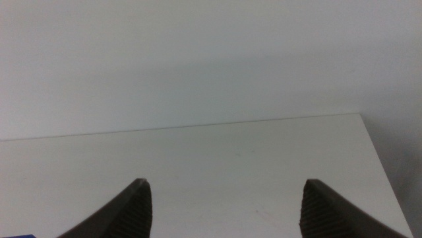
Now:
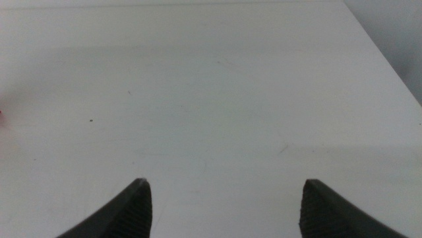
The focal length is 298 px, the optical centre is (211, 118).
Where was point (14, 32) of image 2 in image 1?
[83, 180]
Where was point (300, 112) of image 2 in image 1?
out of view
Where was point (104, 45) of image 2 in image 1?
[159, 193]
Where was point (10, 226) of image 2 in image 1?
out of view
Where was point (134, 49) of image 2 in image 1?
[184, 197]
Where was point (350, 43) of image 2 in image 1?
[367, 180]
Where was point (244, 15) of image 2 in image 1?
[270, 140]
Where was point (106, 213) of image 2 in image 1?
on the gripper
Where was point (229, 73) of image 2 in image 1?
[266, 228]
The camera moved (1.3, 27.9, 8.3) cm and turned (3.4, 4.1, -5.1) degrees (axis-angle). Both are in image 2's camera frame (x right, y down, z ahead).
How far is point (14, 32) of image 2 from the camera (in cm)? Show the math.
In image 1: (83, 180)
Lens distortion: small
Without the rotation = (83, 180) rotated by (-3.4, -4.1, 5.1) degrees = (49, 188)
Disparity in y = 188 - 32 = 156 px
Pixels from centre = 188 - 118 = 70 px
Depth = (focal length * move down - pixels from centre * move ahead) / disparity = (298 * 27.9 - 70 * 8.3) / 156 = (8314.2 - 581) / 156 = 7733.2 / 156 = 49.6 cm
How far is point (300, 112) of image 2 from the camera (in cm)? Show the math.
In image 1: out of view, so can't triangulate
Estimated depth: about 33.9 cm
